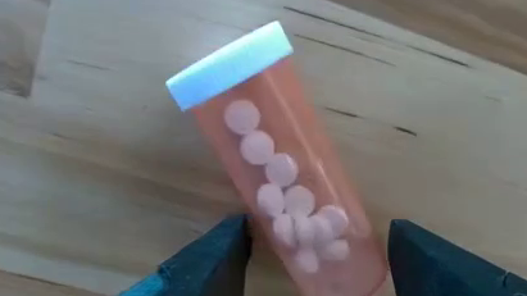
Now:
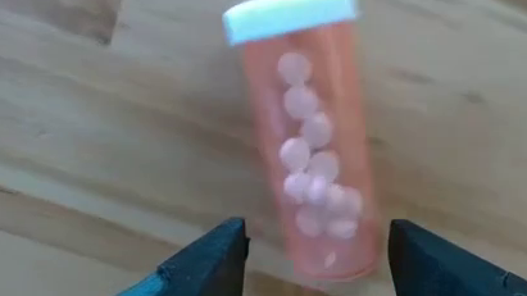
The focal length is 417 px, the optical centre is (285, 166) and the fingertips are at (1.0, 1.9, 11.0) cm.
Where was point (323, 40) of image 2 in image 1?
[268, 83]
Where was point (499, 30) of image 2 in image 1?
[424, 64]
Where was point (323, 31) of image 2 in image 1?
[265, 74]
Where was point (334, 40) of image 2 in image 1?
[275, 81]
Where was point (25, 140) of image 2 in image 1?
out of view
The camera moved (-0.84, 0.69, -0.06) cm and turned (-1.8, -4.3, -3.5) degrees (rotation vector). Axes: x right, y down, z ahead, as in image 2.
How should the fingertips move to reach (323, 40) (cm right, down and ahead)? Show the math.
Same point in image 1: (268, 83)
Lens distortion: small
Corrected for the turn = (268, 83) rotated by (1.8, 4.3, 3.5) degrees = (305, 69)
Shift in y = 69 − 40 = 29 px
Pixels from centre = 69 − 166 = -97 px
Depth = (focal length × move down − pixels from centre × move ahead) / shift = (417 × 0.69 − (-97) × (-0.06)) / 29 = (287.73 − 5.82) / 29 = 281.91 / 29 = 9.7 cm
Right of the camera = (x − centre x) × depth / focal length = (323 − 285) × 9.7 / 417 = 0.9 cm
Down from the camera = (y − centre y) × depth / focal length = (40 − 166) × 9.7 / 417 = -2.9 cm
From the fingertips = (right, down, depth) − fingertips = (0.9, -2.9, 9.7) − (1.0, 1.9, 11.0) = (-0.1, -4.8, -1.3) cm
Is that point where the fingertips would close? no
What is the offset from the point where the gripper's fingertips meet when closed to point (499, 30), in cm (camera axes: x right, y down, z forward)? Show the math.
Same point in image 1: (424, 64)
Lens distortion: small
Corrected for the turn = (424, 64) rotated by (1.8, 4.3, 3.5) degrees = (468, 57)
Shift in x = 468 − 499 = -31 px
Pixels from centre = 468 − 285 = 183 px
Depth = (focal length × move right − pixels from centre × move ahead) / shift = (417 × (-0.84) − 183 × (-0.06)) / (-31) = (-350.28 − (-10.98)) / (-31) = -339.3 / (-31) = 10.9 cm
Right of the camera = (x − centre x) × depth / focal length = (499 − 285) × 10.9 / 417 = 5.6 cm
Down from the camera = (y − centre y) × depth / focal length = (30 − 166) × 10.9 / 417 = -3.6 cm
From the fingertips = (right, down, depth) − fingertips = (5.6, -3.6, 10.9) − (1.0, 1.9, 11.0) = (4.6, -5.5, -0.1) cm
Is that point where the fingertips would close? no
